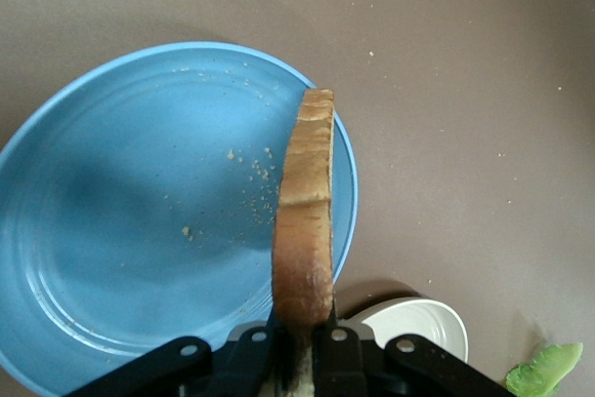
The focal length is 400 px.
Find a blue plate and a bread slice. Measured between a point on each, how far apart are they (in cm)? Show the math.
Blue plate: at (139, 181), depth ≈ 21.3 cm
Bread slice: at (303, 222), depth ≈ 12.0 cm
Difference in the image plane ≈ 9.5 cm
Depth difference = 21.3 − 12.0 = 9.3 cm
Distance = √(difference in the image plane² + depth difference²) = √(9.5² + 9.3²) = 13.3 cm
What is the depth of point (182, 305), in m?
0.242
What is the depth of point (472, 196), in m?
0.365
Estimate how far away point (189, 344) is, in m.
0.111
